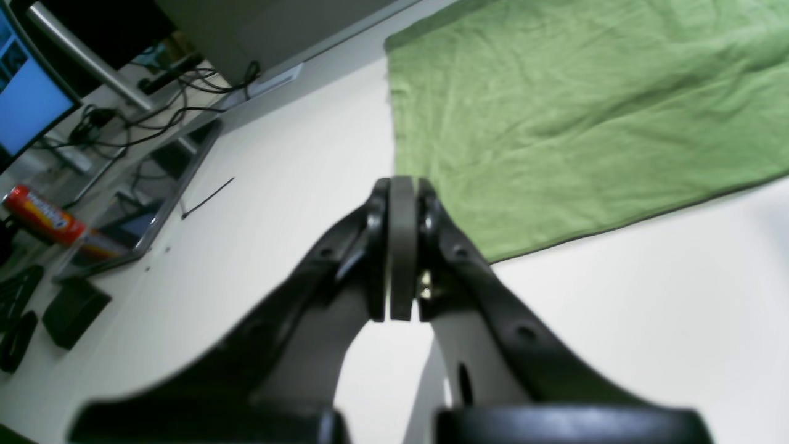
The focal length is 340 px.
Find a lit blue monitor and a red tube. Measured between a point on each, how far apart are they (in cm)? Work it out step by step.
Lit blue monitor: at (24, 105), depth ≈ 71.0 cm
Red tube: at (43, 215), depth ≈ 64.1 cm
Offset across the image ≈ 27.1 cm
Depth offset = 71.0 − 64.1 = 6.9 cm
Distance = √(offset across the image² + depth offset²) = √(27.1² + 6.9²) = 28.0 cm
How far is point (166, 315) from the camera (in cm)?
38.4
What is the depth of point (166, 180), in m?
0.633
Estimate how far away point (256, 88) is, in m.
0.773
